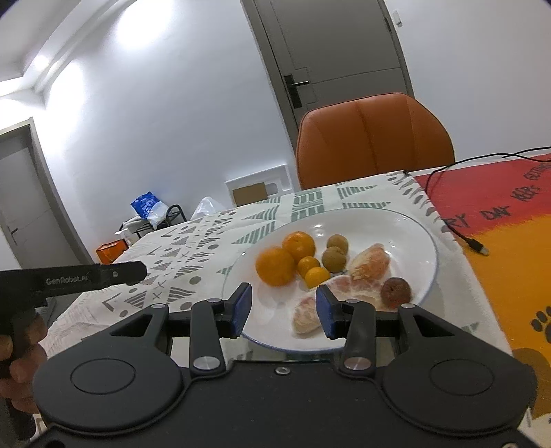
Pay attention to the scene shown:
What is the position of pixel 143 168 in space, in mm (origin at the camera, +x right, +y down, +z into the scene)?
(-1154, -492, 1866)

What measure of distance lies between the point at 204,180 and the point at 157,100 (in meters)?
0.744

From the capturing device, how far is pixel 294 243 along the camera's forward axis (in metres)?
0.286

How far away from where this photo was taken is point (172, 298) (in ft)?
1.058

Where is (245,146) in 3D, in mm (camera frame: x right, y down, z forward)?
(-255, -557, 1693)

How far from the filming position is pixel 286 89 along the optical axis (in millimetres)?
1479

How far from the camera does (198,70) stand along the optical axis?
1.473 m

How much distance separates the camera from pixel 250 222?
46.9 cm

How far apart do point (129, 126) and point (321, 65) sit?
153.7 cm

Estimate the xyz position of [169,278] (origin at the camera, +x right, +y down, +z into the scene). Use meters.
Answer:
(-0.170, 0.076, 0.355)

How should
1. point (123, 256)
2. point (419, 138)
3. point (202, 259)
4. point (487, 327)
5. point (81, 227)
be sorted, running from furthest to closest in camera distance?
1. point (81, 227)
2. point (419, 138)
3. point (123, 256)
4. point (202, 259)
5. point (487, 327)

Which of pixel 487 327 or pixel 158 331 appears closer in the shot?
pixel 158 331

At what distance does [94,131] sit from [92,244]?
49.32 inches

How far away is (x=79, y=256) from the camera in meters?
2.151

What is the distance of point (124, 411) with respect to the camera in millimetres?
34

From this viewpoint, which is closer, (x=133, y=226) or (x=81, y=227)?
(x=133, y=226)

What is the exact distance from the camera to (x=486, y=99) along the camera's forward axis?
64.8cm

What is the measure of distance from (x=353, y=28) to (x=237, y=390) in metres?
1.809

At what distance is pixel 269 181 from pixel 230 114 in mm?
542

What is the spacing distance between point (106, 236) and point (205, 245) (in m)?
2.518

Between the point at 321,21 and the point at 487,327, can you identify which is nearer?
the point at 487,327

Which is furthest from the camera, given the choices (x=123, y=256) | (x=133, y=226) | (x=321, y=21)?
(x=133, y=226)

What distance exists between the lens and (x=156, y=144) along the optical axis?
1.763 meters
